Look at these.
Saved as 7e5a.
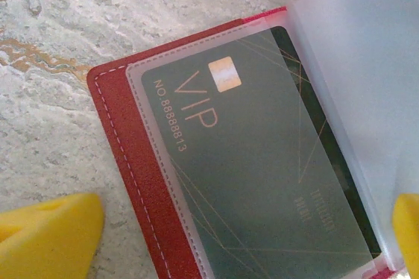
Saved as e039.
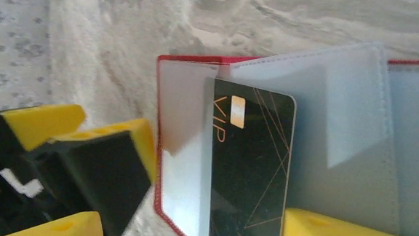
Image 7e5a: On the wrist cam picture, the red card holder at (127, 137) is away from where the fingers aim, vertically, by 18 millimeters up.
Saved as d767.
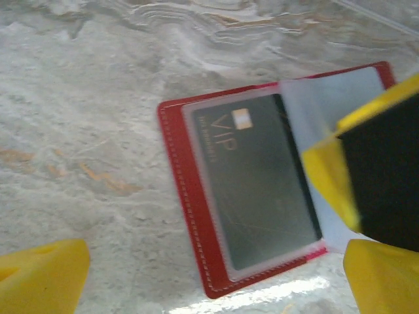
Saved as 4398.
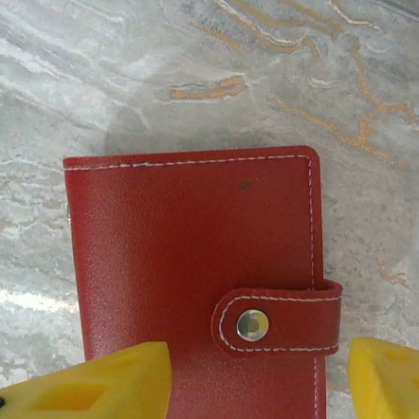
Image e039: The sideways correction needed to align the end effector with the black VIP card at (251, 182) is 23 millimeters to the right.
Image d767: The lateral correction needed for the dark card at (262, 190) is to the right.
